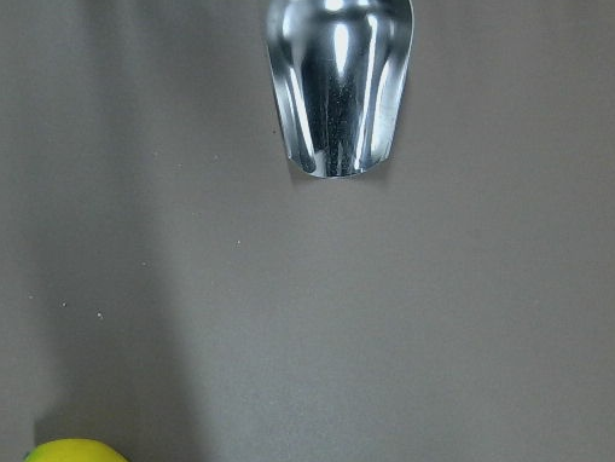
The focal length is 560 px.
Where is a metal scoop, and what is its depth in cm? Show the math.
Location: (340, 18)
Endpoints: (268, 49), (408, 49)
Size in the image = 408 - 268 = 140 px
Actual size: about 9.3 cm
Distance = focal length * actual size / size in the image = 560 * 9.3 / 140 = 37.2 cm
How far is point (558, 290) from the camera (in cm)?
40.3
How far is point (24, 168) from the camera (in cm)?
40.6
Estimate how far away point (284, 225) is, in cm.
40.5
